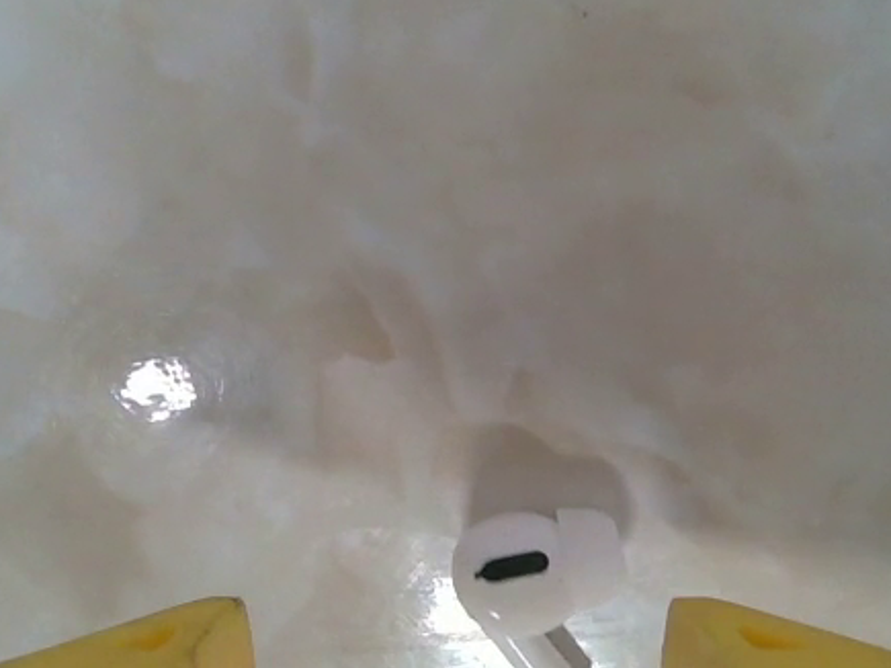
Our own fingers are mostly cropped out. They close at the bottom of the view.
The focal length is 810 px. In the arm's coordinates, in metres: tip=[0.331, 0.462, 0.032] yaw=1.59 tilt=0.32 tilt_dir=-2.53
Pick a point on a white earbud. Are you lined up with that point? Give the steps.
White earbud: at (539, 574)
Spot straight below the gripper: (472, 592)
Error right in the image ~ 0.008 m
Error up in the image ~ 0.003 m
Image right, in the arm's axes = (cos(yaw), sin(yaw)) = (cos(1.59), sin(1.59)) = (-0.019, 1.000)
Image up, in the arm's axes = (-sin(yaw), cos(yaw)) = (-1.000, -0.019)
Move = error right * image right + error up * image up = 0.008 * (-0.019, 1.000) + 0.003 * (-1.000, -0.019) = (-0.003, 0.008) m
Target = tip + move = (0.331, 0.462) + (-0.003, 0.008) = (0.328, 0.470) m
Distance to move = sqrt((-0.003)**2 + 0.008**2) = 0.009 m
Lined up (within 0.02 m)? 0.009 < 0.02, so yes
